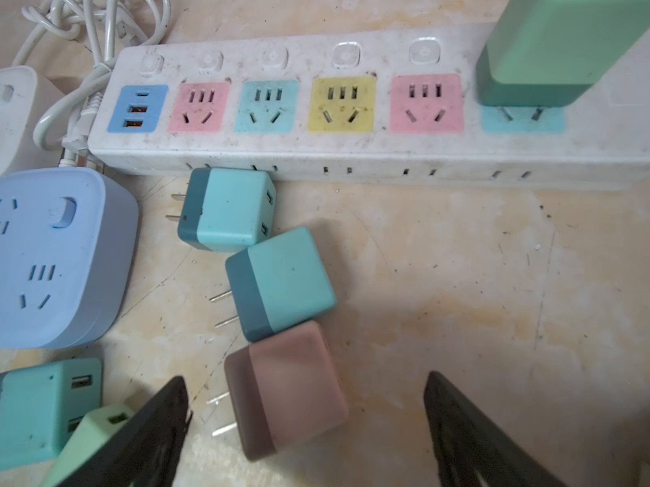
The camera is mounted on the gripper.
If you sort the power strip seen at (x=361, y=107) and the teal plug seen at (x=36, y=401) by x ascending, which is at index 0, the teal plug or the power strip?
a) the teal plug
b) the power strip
a
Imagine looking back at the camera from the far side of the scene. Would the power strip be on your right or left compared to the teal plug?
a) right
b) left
b
